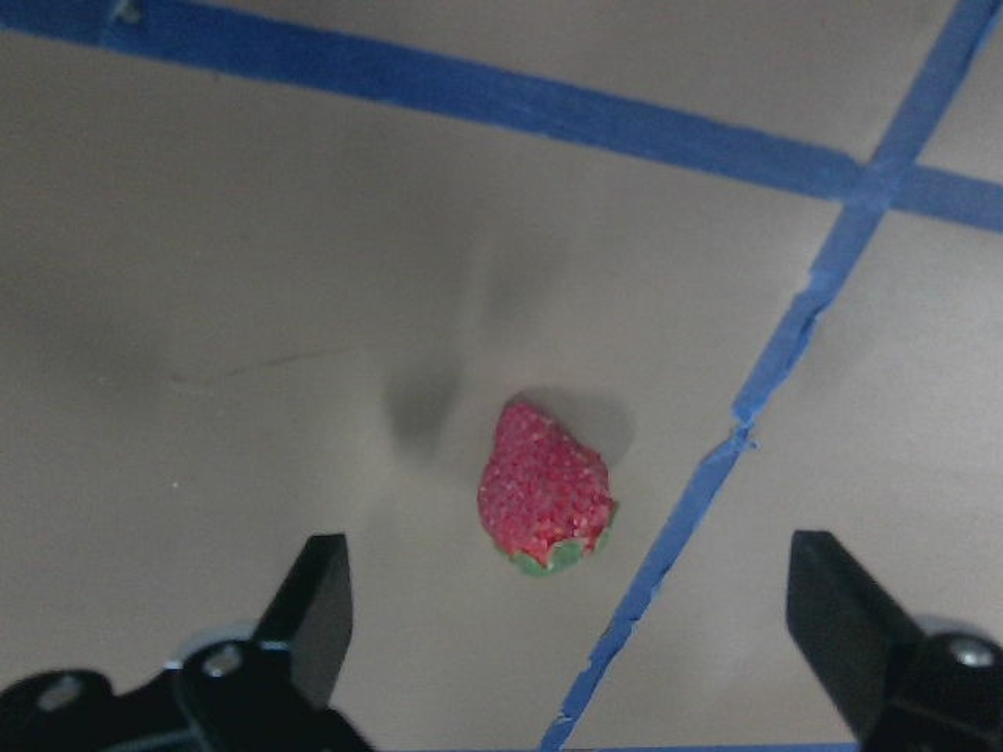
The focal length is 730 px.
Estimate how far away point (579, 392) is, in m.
0.17
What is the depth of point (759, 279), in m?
0.15
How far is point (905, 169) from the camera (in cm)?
14.4
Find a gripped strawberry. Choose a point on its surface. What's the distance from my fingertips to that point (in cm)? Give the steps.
Where the fingertips would meet: at (566, 551), depth ≈ 15.9 cm
Gripped strawberry: at (544, 502), depth ≈ 15.4 cm
Ahead = object depth − fingertip depth = 15.4 − 15.9 = -0.5 cm
Right of the fingertips ≈ -0.5 cm
Down from the fingertips ≈ -1.2 cm
Straight-line distance = √(ahead² + right² + down²) = √((-0.5)² + (-0.5)² + (-1.2)²) = 1.4 cm
